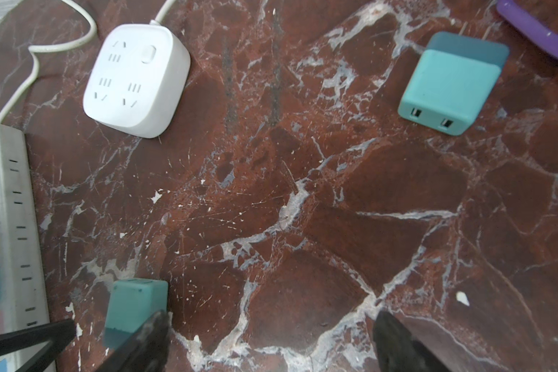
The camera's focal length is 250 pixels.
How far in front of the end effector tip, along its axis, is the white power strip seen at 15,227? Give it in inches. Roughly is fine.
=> 6in
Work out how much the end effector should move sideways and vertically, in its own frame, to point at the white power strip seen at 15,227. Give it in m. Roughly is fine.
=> left: 0.27m, then down: 0.07m
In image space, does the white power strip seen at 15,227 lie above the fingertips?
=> yes
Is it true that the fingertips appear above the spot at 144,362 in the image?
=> yes
